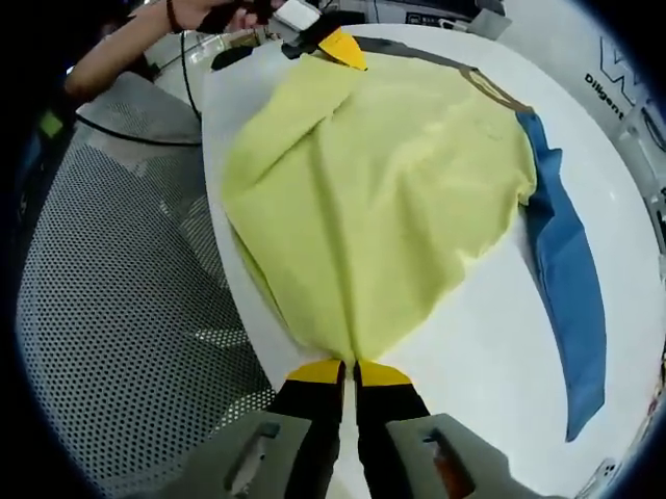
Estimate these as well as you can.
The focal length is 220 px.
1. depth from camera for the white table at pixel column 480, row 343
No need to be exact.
5 inches
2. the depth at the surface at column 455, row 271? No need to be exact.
5 inches
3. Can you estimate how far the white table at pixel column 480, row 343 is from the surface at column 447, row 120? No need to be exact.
8 inches
